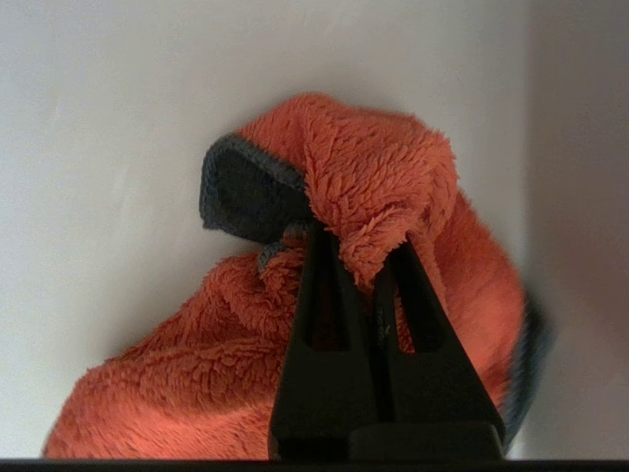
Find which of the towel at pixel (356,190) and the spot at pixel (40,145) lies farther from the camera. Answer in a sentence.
In terms of distance to the camera, between the towel at pixel (356,190) and the spot at pixel (40,145) the larger belongs to the spot at pixel (40,145).
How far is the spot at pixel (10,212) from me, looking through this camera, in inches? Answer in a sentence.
The camera depth at the spot at pixel (10,212) is 5.3 inches.
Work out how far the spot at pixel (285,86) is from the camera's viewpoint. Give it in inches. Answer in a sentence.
Along the camera's viewing axis, the spot at pixel (285,86) is 5.3 inches out.
